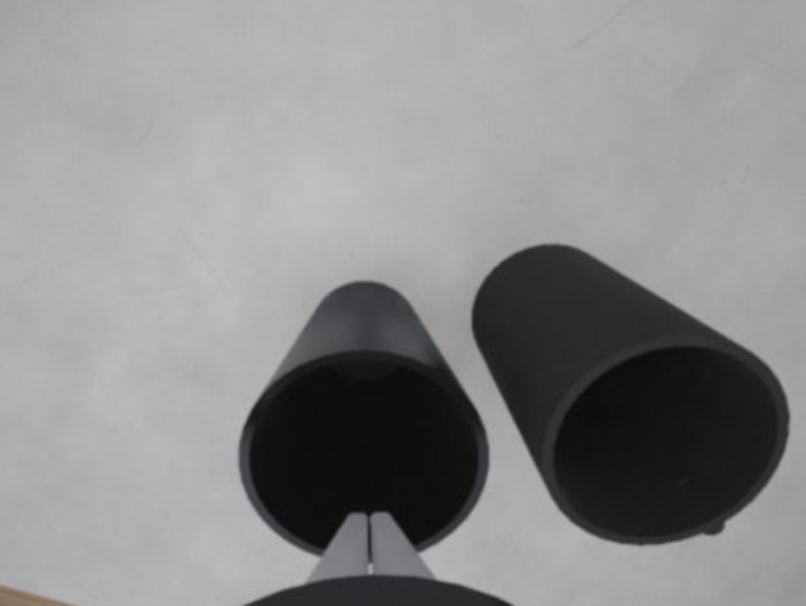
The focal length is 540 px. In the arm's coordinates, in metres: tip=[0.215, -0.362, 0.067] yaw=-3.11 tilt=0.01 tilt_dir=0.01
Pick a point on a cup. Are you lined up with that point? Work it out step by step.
Cup: pixel (363, 428)
Spot straight below the gripper: (367, 368)
Error right in the image ~ -0.002 m
Error up in the image ~ -0.010 m
Image right, in the arm's axes = (cos(yaw), sin(yaw)) = (cos(-3.11), sin(-3.11)) = (-1.000, -0.032)
Image up, in the arm's axes = (-sin(yaw), cos(yaw)) = (0.032, -1.000)
Move = error right * image right + error up * image up = -0.002 * (-1.000, -0.032) + (-0.010) * (0.032, -1.000) = (0.002, 0.010) m
Target = tip + move = (0.215, -0.362) + (0.002, 0.010) = (0.217, -0.352) m
Distance to move = sqrt(0.002**2 + 0.010**2) = 0.010 m
Lined up (within 0.02 m)? 0.010 < 0.02, so yes
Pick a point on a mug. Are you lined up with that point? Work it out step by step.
Mug: pixel (637, 420)
Spot straight below the gripper: (367, 368)
Error right in the image ~ 0.101 m
Error up in the image ~ 0.001 m
Image right, in the arm's axes = (cos(yaw), sin(yaw)) = (cos(-3.11), sin(-3.11)) = (-1.000, -0.032)
Image up, in the arm's axes = (-sin(yaw), cos(yaw)) = (0.032, -1.000)
Move = error right * image right + error up * image up = 0.101 * (-1.000, -0.032) + 0.001 * (0.032, -1.000) = (-0.101, -0.004) m
Target = tip + move = (0.215, -0.362) + (-0.101, -0.004) = (0.114, -0.366) m
Distance to move = sqrt((-0.101)**2 + (-0.004)**2) = 0.101 m
Lined up (within 0.02 m)? 0.101 >= 0.02, so no
